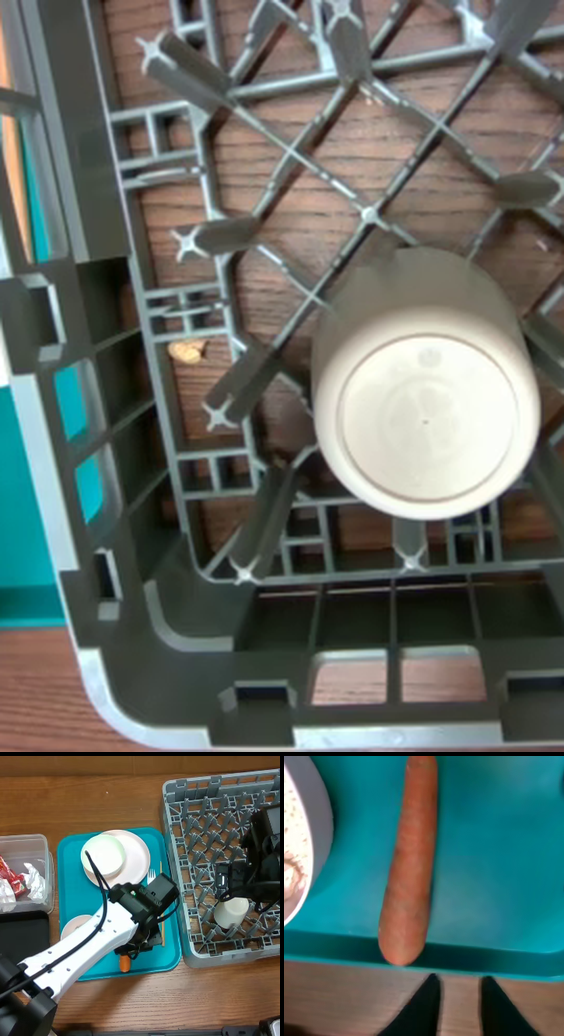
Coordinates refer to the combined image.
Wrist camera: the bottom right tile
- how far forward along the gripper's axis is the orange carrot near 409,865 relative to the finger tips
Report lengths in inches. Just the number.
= 2
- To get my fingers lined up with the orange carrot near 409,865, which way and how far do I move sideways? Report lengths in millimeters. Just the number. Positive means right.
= -26
